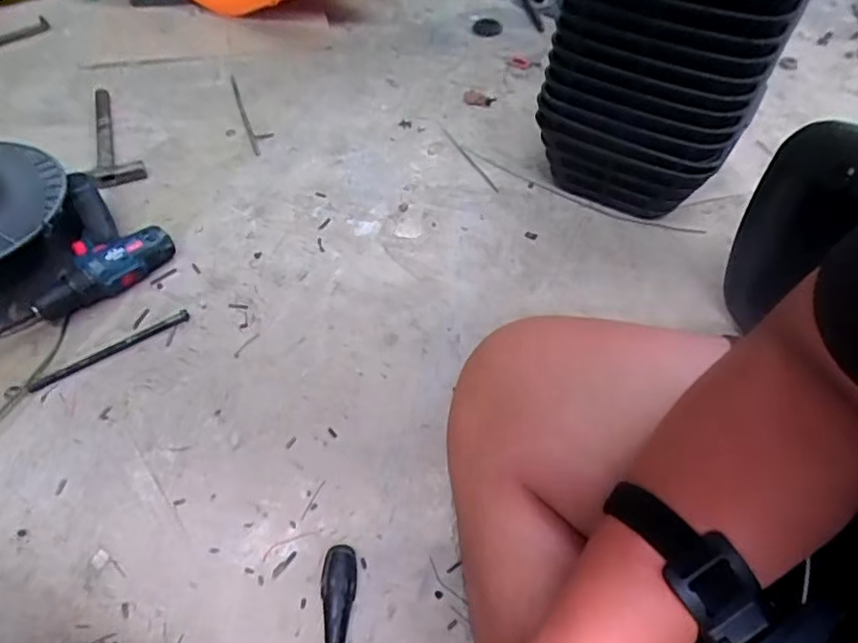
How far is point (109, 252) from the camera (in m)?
0.753
